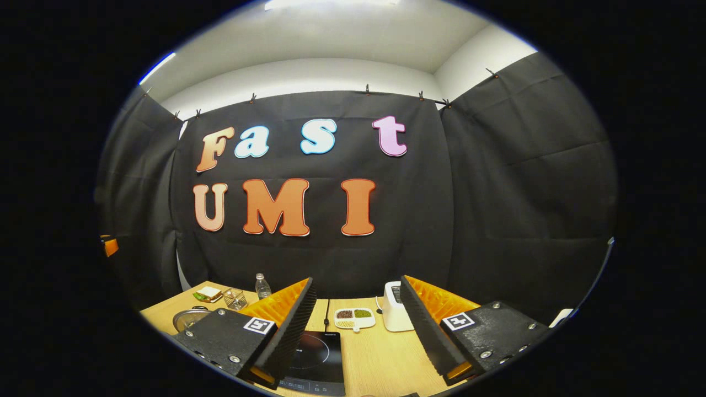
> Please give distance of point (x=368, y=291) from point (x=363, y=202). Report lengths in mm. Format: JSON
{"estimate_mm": 564}
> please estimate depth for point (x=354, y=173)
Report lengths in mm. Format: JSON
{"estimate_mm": 909}
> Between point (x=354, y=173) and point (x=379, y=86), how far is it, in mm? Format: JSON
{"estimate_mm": 768}
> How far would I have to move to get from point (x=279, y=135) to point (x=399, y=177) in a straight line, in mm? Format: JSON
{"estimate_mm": 720}
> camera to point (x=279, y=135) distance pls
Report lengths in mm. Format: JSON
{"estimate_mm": 875}
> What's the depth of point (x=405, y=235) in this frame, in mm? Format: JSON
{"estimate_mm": 905}
